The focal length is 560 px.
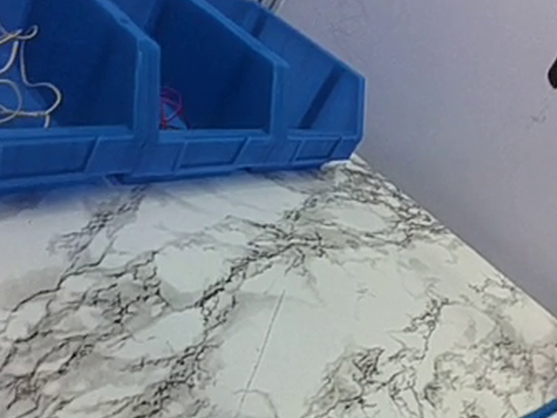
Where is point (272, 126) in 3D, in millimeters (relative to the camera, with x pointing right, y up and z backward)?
(-6, 73, -497)

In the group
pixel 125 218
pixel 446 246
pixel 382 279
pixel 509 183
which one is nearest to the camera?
pixel 125 218

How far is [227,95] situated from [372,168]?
269 millimetres

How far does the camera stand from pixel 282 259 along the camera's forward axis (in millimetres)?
451

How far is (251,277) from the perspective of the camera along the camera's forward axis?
413 millimetres

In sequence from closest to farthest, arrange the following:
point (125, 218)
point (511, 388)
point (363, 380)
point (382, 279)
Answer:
1. point (363, 380)
2. point (125, 218)
3. point (511, 388)
4. point (382, 279)

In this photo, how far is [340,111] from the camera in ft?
2.048

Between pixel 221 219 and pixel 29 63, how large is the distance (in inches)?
9.09

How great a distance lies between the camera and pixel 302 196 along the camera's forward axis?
0.563m

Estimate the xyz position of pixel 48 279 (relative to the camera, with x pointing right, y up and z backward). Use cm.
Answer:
(-13.9, -4.2, -31.7)

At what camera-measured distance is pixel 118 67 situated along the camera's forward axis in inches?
15.11

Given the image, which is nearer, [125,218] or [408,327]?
[125,218]

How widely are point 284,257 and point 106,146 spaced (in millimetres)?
171

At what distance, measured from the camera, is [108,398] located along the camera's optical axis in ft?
0.890

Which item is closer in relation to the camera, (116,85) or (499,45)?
(116,85)

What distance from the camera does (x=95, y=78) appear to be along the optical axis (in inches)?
15.89

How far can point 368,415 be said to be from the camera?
34.5 centimetres

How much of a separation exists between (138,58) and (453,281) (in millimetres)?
384

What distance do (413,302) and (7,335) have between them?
34.6 centimetres

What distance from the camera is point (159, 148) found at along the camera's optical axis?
0.405 meters

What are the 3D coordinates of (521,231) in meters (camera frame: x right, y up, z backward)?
(0.313, -0.030, -0.676)

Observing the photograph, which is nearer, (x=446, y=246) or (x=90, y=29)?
(x=90, y=29)

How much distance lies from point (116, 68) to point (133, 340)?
0.632 feet
